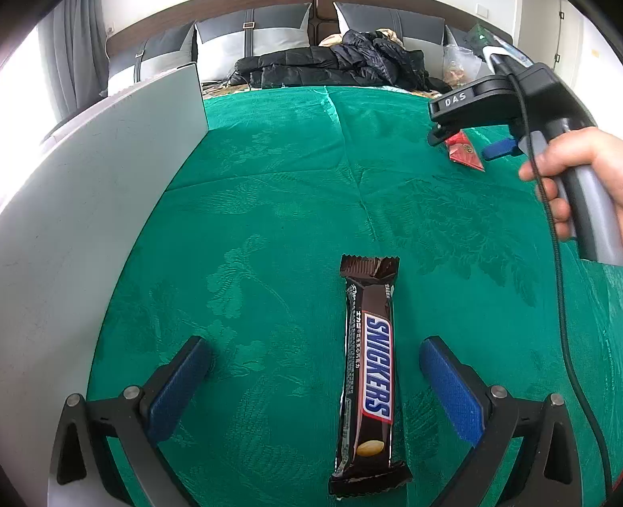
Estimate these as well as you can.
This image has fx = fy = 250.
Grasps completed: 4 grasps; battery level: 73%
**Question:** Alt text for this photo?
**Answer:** Gripper facing a Snickers bar on green cloth

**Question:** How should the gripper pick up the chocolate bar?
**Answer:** Close the jaws gently on its long sides so it doesn't get crushed.

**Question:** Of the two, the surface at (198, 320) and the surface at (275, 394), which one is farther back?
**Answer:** That would be the surface at (198, 320).

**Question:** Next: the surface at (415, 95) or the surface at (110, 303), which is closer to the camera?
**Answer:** The surface at (110, 303), by the look of it.

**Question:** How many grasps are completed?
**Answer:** 4 grasps have been completed.

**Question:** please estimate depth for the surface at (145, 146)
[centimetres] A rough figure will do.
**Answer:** 16 cm or so.

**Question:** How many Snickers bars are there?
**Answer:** There is one Snickers bar.

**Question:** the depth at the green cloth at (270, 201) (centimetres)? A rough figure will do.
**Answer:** I'd estimate 18 cm.

